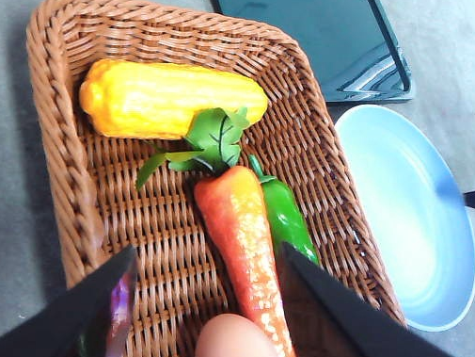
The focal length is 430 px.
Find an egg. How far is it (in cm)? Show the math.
Pixel: (238, 348)
Edges: (197, 346), (274, 346)
Size in the image = 274 - 197 = 77 px
Real size: about 4.2 cm
Depth = focal length * real size / size in the image = 430 * 4.2 / 77 = 23.5 cm
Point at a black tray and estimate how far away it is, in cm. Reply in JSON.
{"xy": [313, 30], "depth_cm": 44.9}
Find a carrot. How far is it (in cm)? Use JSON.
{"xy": [244, 242], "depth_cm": 24.9}
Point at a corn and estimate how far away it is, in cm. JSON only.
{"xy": [154, 98], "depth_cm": 23.5}
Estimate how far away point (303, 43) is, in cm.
43.0
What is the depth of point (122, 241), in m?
0.24
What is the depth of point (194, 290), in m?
0.26
